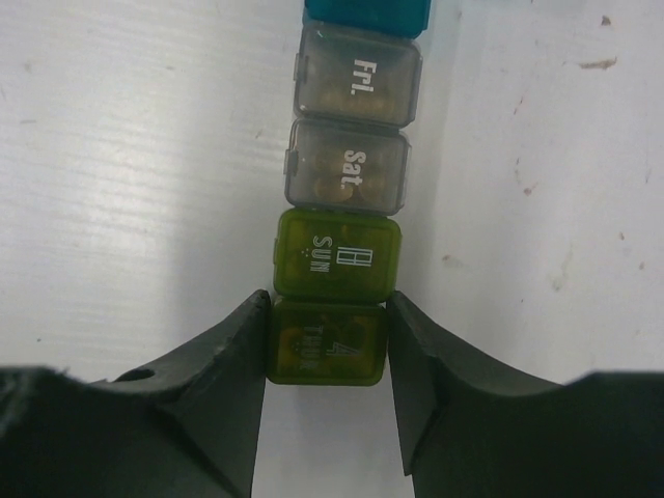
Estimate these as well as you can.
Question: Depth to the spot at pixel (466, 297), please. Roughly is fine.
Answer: 0.16 m

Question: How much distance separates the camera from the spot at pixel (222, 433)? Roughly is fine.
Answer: 0.08 m

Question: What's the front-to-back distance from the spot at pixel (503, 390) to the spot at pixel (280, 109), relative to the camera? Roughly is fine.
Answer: 0.09 m

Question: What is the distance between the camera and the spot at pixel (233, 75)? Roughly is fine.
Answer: 0.14 m

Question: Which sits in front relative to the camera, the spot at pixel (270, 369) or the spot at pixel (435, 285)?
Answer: the spot at pixel (270, 369)

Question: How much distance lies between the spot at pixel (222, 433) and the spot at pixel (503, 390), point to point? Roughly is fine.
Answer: 0.05 m

